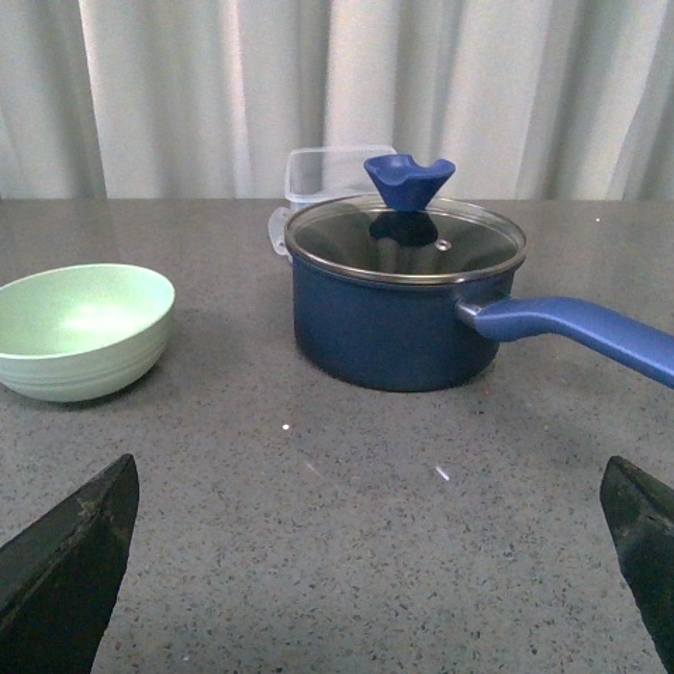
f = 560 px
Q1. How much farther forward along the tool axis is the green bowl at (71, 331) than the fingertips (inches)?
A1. 11.9 inches.

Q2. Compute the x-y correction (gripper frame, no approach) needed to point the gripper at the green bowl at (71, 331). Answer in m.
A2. Left 0.196 metres, down 0.138 metres.

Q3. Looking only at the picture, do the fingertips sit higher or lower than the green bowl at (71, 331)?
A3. Lower.

